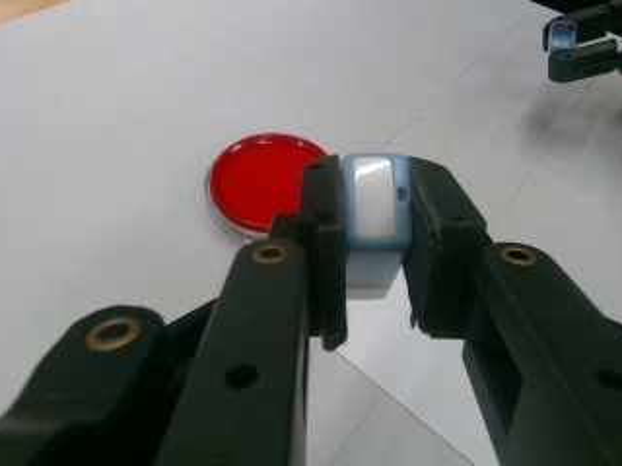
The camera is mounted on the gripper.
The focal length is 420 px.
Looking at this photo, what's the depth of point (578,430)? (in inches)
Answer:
1.8 inches
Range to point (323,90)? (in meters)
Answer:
0.322 meters
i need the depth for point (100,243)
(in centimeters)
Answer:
23.3 centimeters
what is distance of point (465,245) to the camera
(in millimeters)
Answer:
84 millimeters
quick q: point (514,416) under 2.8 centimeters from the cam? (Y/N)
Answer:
N
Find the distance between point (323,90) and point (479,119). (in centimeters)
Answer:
12.2 centimeters
